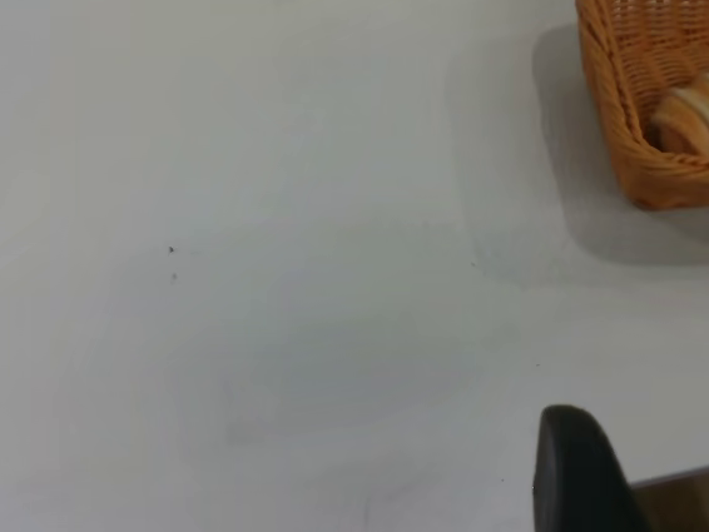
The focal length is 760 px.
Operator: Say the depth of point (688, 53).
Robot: Around 20.9 inches.
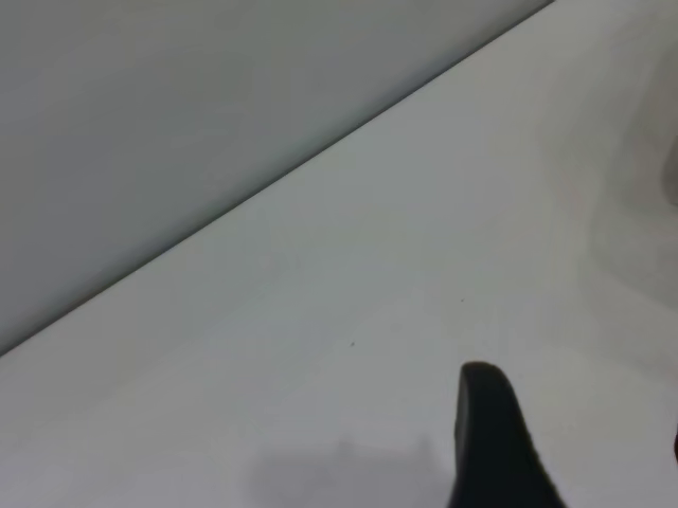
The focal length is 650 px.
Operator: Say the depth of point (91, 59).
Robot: Around 12.8 inches.
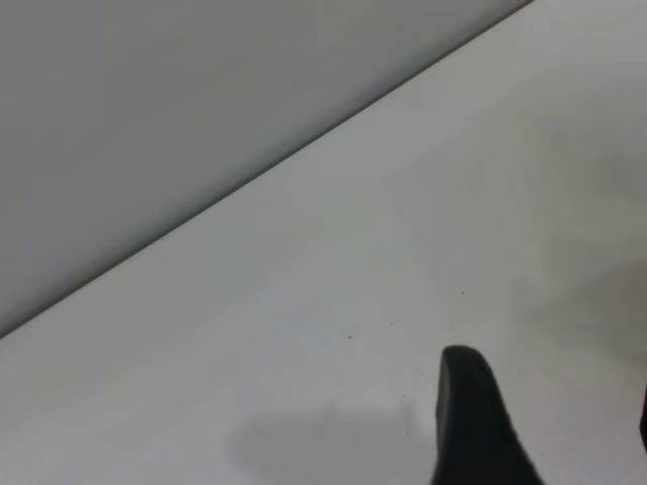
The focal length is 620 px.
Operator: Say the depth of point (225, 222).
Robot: Around 16.4 inches.
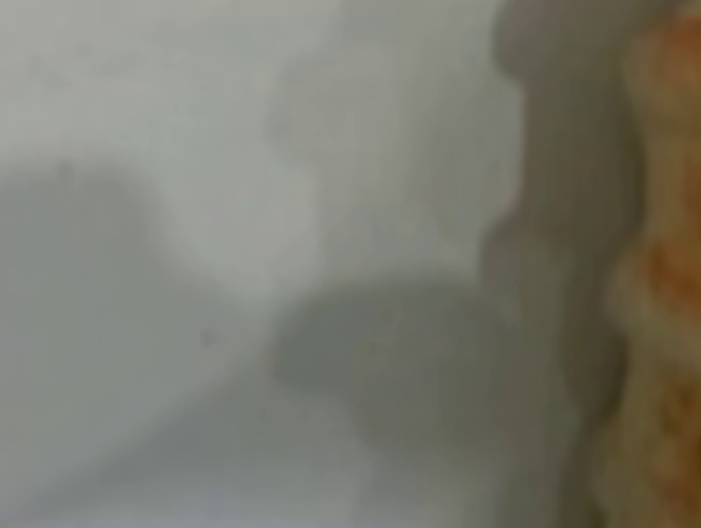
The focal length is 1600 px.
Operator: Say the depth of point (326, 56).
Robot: Around 5.6 inches.
